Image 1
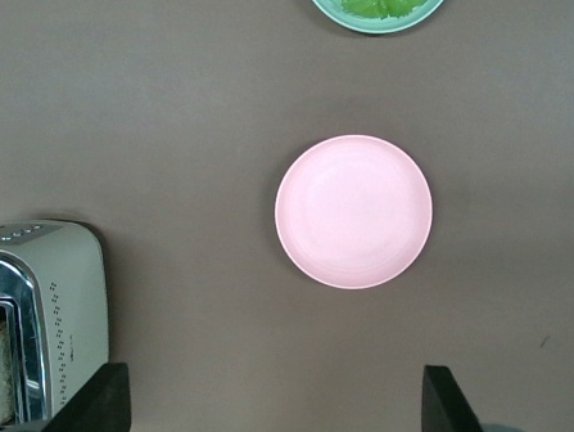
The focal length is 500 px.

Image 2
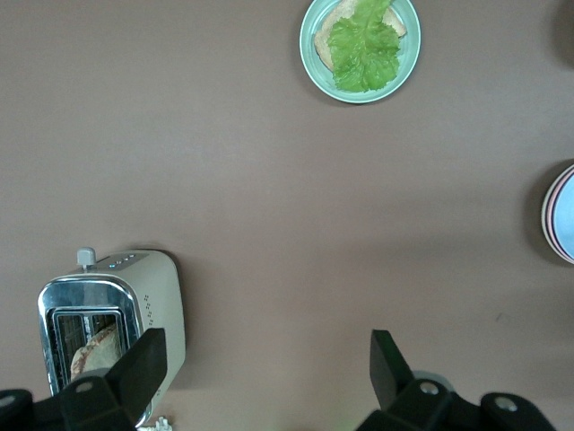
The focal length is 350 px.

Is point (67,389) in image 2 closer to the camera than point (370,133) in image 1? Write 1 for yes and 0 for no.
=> 1
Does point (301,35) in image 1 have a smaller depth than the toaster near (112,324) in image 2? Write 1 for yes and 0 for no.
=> 0
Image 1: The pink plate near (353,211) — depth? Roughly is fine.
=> 65 cm.
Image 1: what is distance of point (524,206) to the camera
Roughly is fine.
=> 65 cm.
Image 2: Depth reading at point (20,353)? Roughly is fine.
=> 70 cm.
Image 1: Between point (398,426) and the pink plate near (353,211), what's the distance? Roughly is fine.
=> 32 cm.
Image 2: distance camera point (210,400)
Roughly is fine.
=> 70 cm.
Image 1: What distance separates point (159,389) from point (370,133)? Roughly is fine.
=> 46 cm.
